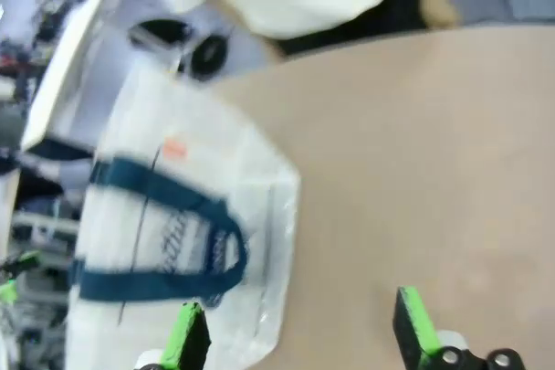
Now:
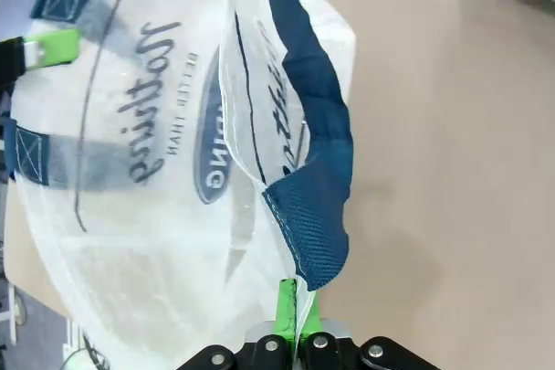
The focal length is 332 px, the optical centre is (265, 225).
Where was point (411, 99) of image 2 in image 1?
[299, 174]
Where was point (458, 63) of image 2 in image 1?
[338, 131]
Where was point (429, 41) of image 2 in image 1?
[315, 120]
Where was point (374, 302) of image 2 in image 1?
[277, 340]
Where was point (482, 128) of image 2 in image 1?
[357, 183]
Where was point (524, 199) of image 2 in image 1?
[404, 240]
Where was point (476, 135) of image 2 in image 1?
[351, 191]
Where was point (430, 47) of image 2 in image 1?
[315, 125]
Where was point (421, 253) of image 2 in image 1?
[309, 299]
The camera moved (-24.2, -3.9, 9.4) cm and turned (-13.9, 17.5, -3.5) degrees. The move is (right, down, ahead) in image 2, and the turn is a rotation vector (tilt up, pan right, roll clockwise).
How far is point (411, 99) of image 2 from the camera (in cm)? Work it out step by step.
Match in image 1: (299, 174)
Lens distortion: too large to triangulate
Depth: about 32.5 cm
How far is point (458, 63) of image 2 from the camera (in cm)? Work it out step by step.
Match in image 1: (338, 131)
Lens distortion: too large to triangulate
Depth: about 30.5 cm
